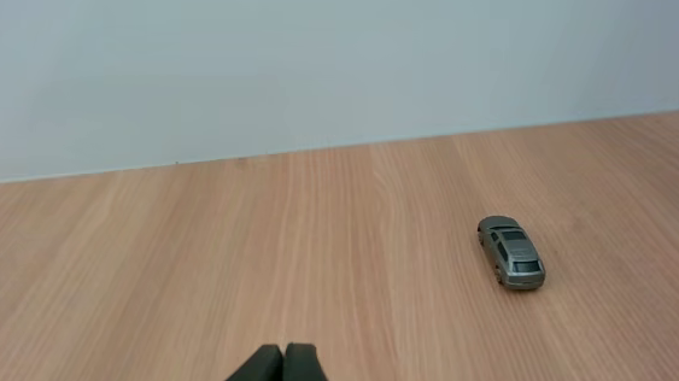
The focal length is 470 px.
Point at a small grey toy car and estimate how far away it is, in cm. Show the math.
Location: (519, 268)
Opposite edges: (491, 262), (531, 243)
Size in pixels = √((531 - 491)² + (262 - 243)²) = 44 px
Actual size ≈ 2.6 cm
Depth = focal length · actual size / size in pixels = 470 · 2.6 / 44 = 27.8 cm
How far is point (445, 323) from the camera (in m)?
0.278
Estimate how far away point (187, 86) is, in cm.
44.1
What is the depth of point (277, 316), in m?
0.297
